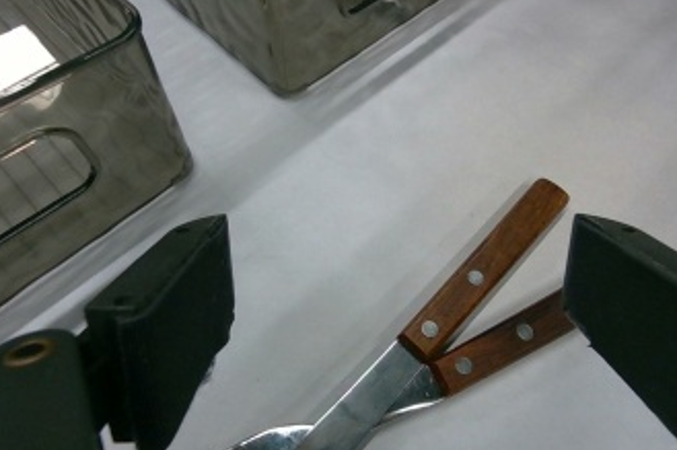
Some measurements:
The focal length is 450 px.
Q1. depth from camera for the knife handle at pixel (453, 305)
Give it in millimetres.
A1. 163 mm

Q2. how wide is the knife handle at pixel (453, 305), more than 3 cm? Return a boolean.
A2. false

